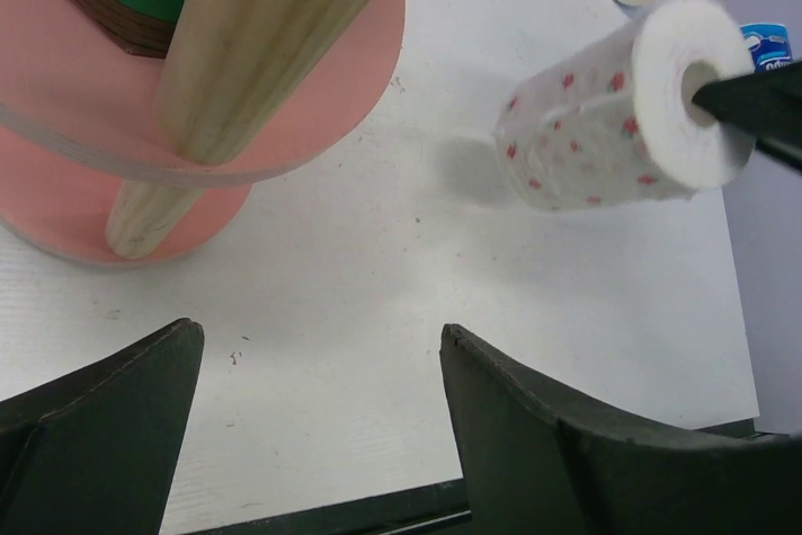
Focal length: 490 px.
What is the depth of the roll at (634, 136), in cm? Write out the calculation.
Real span ≈ 10.1 cm
Edge pixels: (599, 40), (657, 198)
Span in the image = √((657 − 599)² + (198 − 40)²) = 168 px
Distance = focal length × real span ÷ span in the image = 490 × 10.1 ÷ 168 = 29.5 cm
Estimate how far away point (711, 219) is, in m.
0.680
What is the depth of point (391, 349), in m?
0.398
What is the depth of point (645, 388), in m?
0.552
